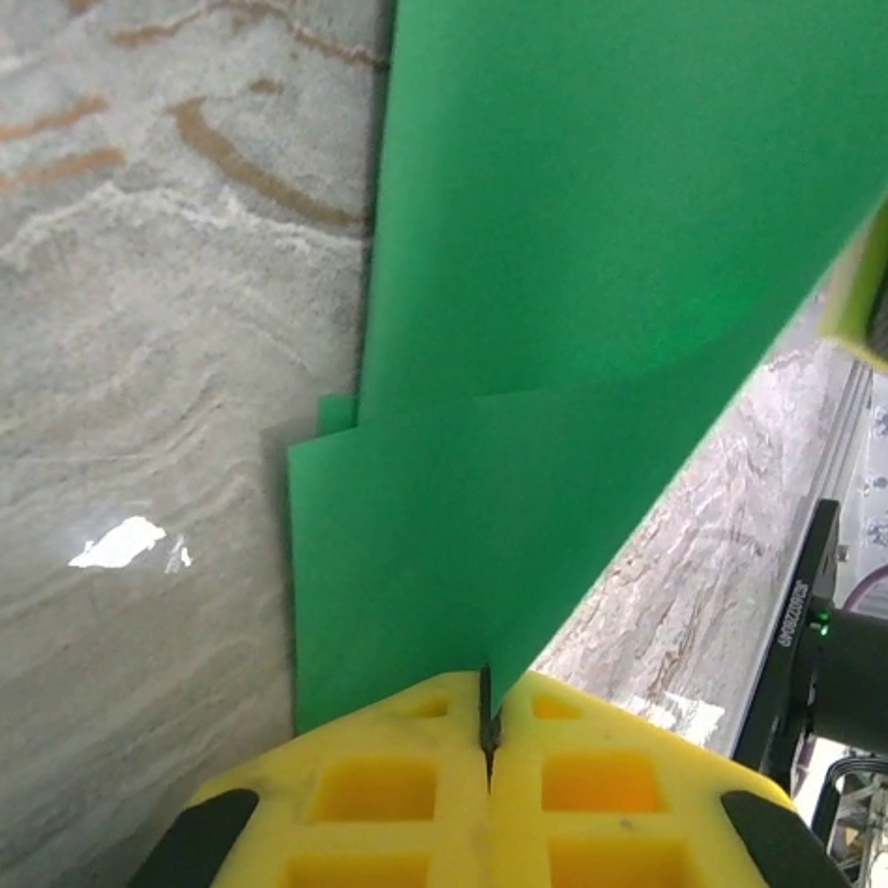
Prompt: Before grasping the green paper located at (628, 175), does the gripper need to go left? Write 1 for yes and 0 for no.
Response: 0

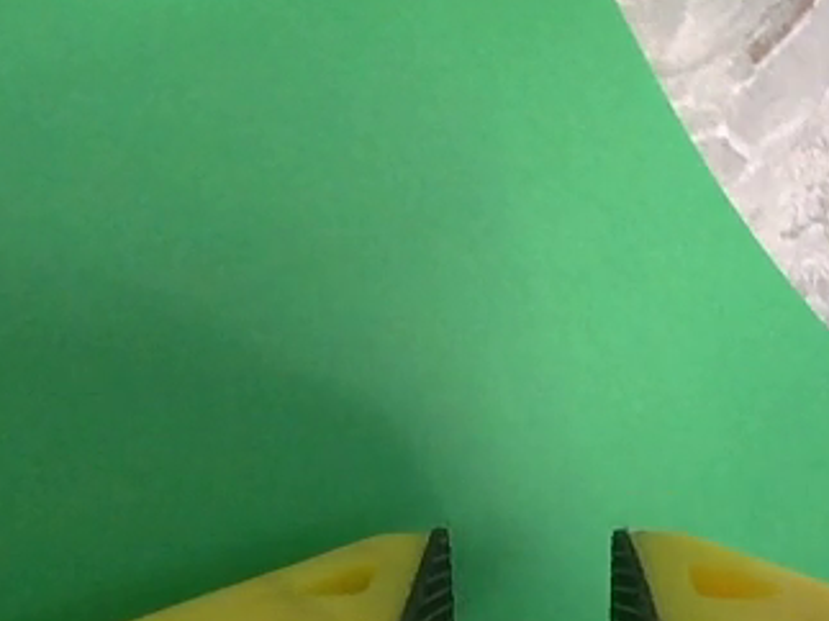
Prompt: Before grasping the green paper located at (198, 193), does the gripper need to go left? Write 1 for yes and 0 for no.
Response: 1

